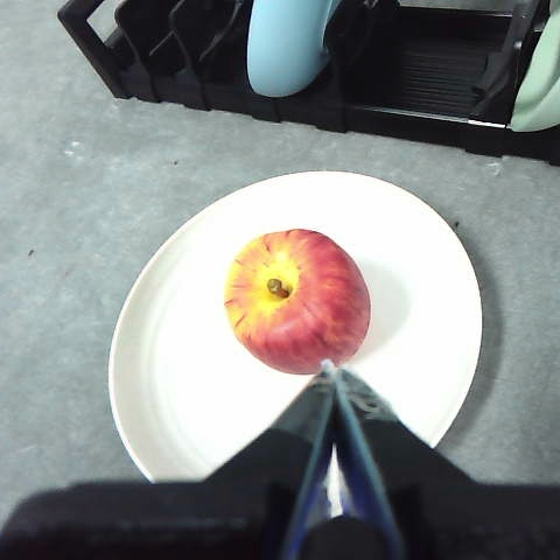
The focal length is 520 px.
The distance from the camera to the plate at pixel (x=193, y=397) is 28.8 cm.
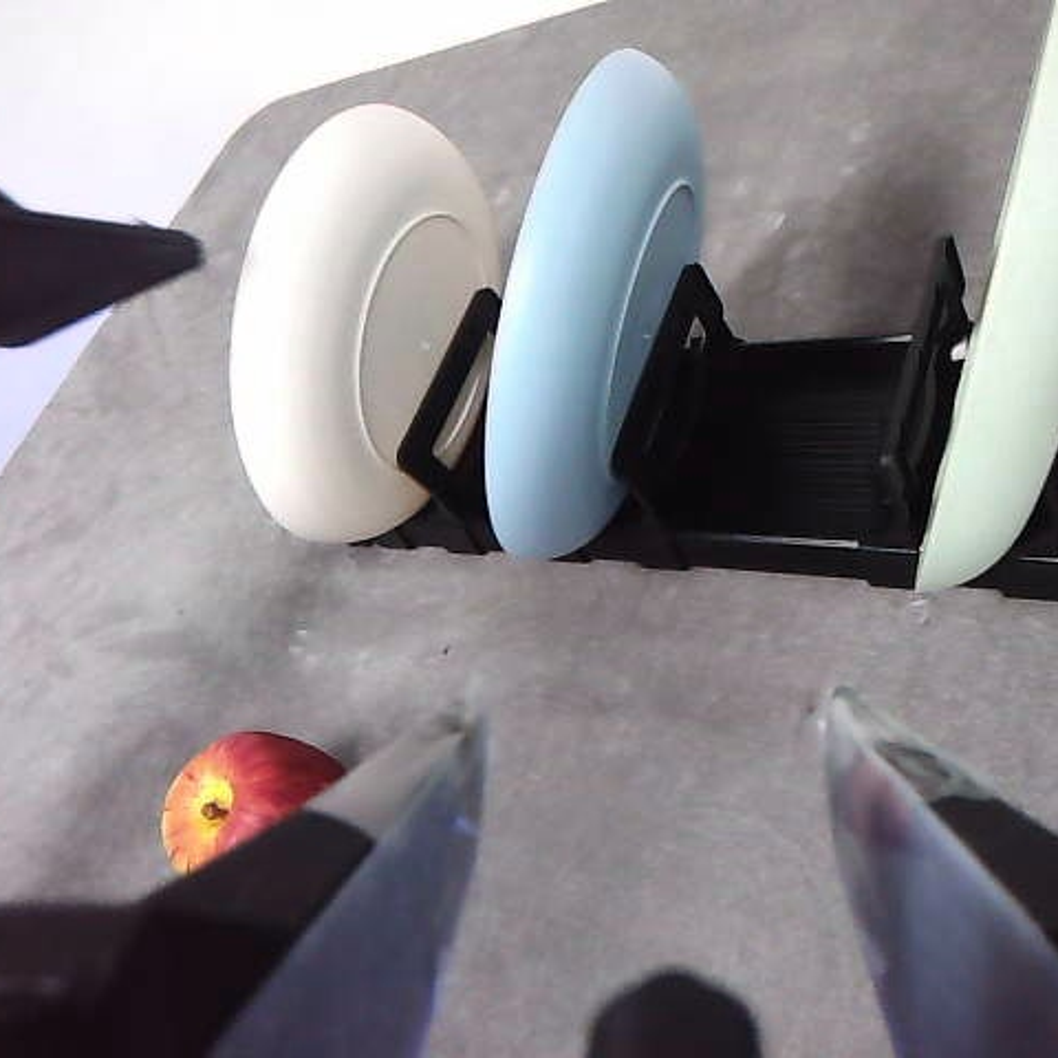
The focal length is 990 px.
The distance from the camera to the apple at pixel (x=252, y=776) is 41.0 cm.
